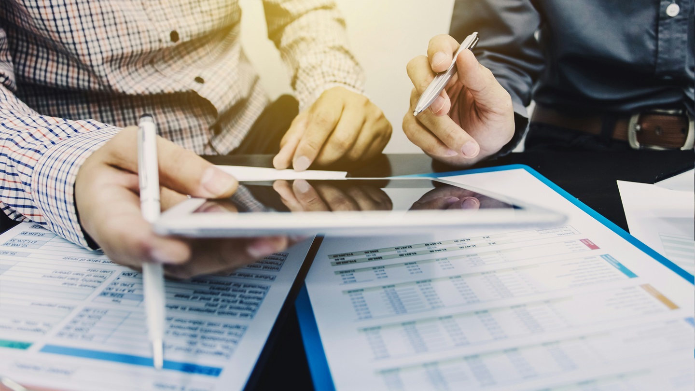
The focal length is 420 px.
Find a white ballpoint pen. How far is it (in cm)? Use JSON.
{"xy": [150, 216], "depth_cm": 24.8}
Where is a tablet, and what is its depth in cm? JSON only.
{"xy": [349, 208], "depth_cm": 23.7}
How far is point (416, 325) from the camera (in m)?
0.248
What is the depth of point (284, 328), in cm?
25.6
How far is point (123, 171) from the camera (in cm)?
29.3
